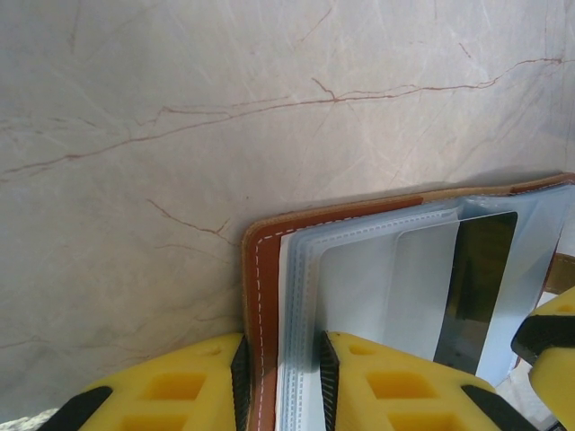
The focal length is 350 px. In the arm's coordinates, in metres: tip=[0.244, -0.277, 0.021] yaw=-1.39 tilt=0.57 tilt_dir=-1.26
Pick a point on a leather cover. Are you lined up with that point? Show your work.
Leather cover: pixel (264, 270)
Spot straight below the gripper: (285, 350)
Error right in the picture ~ -0.006 m
Error up in the picture ~ 0.027 m
Picture right, in the arm's axes = (cos(yaw), sin(yaw)) = (cos(-1.39), sin(-1.39)) = (0.180, -0.984)
Picture up, in the arm's axes = (-sin(yaw), cos(yaw)) = (0.984, 0.180)
Move = error right * picture right + error up * picture up = -0.006 * (0.180, -0.984) + 0.027 * (0.984, 0.180) = (0.025, 0.011) m
Target = tip + move = (0.244, -0.277) + (0.025, 0.011) = (0.269, -0.266) m
Length of the move = sqrt(0.025**2 + 0.011**2) = 0.027 m
Lined up (within 0.02 m)? 0.027 >= 0.02, so no
